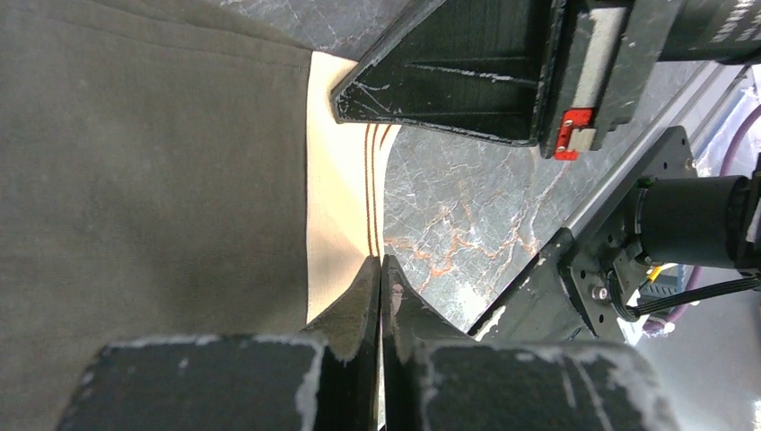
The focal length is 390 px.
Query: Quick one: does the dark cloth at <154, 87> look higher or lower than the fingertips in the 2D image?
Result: Higher.
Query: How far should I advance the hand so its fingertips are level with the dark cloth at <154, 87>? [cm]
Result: ~4.0 centimetres.
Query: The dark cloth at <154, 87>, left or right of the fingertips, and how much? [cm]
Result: Left: 7.8 centimetres.
